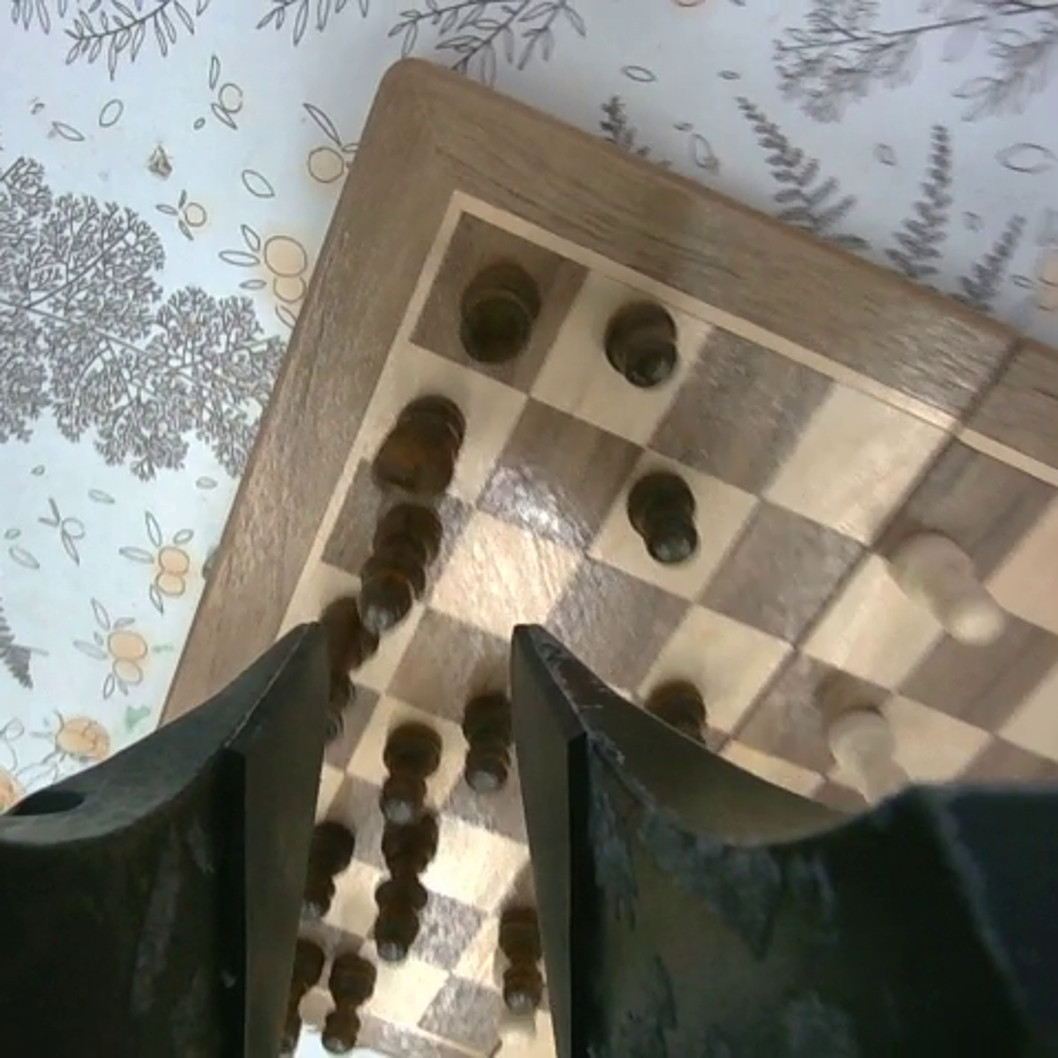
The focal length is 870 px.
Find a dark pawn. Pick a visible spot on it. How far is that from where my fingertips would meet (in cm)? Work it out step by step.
Where the fingertips would meet: pixel (412, 651), depth ≈ 14.9 cm
Dark pawn: pixel (662, 505), depth ≈ 18.9 cm
Ahead = object depth - fingertip depth = 18.9 - 14.9 = 4.0 cm
Right of the fingertips ≈ 5.4 cm
Down from the fingertips ≈ -2.6 cm
Straight-line distance = sqrt(ahead^2 + right^2 + down^2) = sqrt(4.0^2 + 5.4^2 + (-2.6)^2) = 7.2 cm
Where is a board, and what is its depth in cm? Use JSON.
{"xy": [843, 413], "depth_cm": 19.0}
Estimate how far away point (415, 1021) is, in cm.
29.1
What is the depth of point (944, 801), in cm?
3.4
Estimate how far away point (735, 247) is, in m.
0.179
